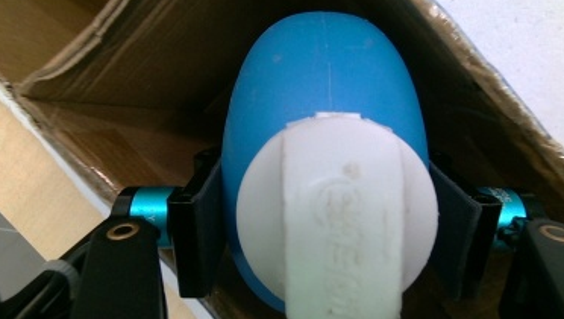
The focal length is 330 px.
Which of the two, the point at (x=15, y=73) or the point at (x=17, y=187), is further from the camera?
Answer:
The point at (x=17, y=187)
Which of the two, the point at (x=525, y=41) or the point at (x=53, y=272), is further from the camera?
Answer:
The point at (x=525, y=41)
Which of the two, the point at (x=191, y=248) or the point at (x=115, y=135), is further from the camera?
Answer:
The point at (x=115, y=135)
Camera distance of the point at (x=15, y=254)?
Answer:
108.2 cm
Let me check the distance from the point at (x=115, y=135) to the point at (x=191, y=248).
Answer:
6.0 cm
